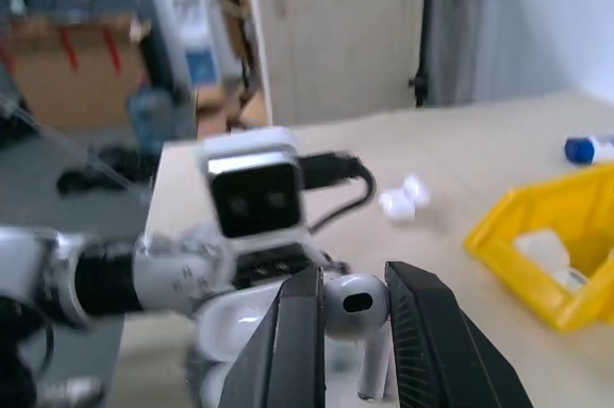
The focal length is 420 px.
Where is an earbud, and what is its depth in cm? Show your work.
Location: (355, 298)
Endpoints: (356, 274), (356, 340)
Size in pixels = 340 − 274 = 66 px
Physical size ≈ 1.6 cm
Depth = focal length × physical size / size in pixels = 420 × 1.6 / 66 = 10.2 cm
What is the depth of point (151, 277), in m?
0.283
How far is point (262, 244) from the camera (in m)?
0.229
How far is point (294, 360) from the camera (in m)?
0.065
